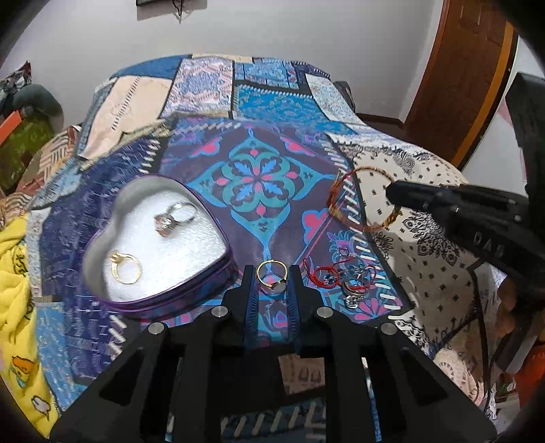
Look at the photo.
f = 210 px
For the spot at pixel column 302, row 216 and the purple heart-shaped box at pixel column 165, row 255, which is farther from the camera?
The spot at pixel column 302, row 216.

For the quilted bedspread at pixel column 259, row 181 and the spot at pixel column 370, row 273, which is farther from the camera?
The quilted bedspread at pixel column 259, row 181.

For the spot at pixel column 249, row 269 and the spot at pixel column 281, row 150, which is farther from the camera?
The spot at pixel column 281, row 150.

